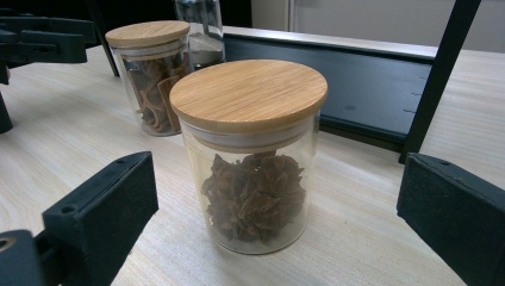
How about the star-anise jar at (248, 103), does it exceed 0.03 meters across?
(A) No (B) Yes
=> B
